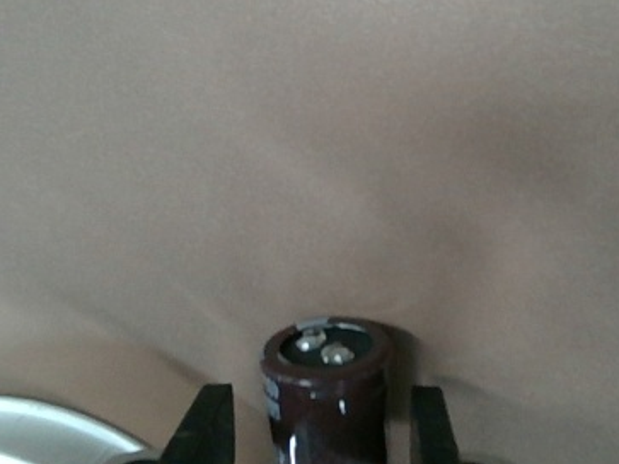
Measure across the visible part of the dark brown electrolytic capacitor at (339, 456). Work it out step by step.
True size ≈ 2.4 cm
Edges: (278, 458), (386, 456)
Size in pixels = sqrt((386 - 278)^2 + (458 - 456)^2) = 108 px
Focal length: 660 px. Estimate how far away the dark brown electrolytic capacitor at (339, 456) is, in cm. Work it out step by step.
Depth = focal length * true size / size in pixels = 660 * 2.4 / 108 = 14.7 cm
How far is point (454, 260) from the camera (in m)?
0.153
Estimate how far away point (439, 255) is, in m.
0.153
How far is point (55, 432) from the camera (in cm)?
18.3
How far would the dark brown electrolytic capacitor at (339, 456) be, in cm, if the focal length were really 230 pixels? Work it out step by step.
Depth = focal length * true size / size in pixels = 230 * 2.4 / 108 = 5.1 cm
